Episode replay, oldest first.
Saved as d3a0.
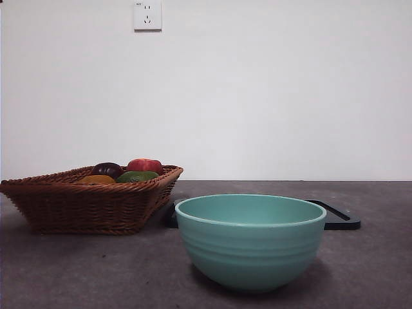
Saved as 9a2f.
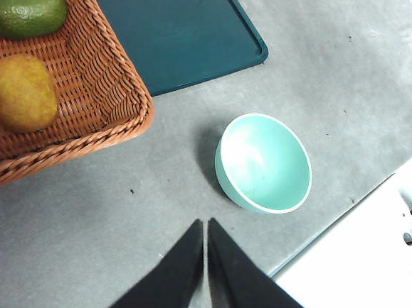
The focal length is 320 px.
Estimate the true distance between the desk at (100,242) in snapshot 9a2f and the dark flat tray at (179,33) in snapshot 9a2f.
approx. 30.1 cm

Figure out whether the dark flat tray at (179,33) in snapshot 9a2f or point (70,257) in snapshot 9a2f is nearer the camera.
point (70,257) in snapshot 9a2f

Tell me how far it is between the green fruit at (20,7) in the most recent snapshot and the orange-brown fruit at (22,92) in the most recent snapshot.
approx. 9.5 cm

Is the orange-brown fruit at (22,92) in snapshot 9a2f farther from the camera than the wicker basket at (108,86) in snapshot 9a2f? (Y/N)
N

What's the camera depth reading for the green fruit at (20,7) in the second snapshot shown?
approx. 30.8 cm

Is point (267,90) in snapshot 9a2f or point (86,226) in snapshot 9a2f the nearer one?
point (86,226) in snapshot 9a2f

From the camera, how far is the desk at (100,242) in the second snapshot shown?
approx. 31.0 cm

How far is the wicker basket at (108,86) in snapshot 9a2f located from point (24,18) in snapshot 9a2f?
approx. 9.8 cm

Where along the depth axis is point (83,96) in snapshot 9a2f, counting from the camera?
approx. 35.3 cm

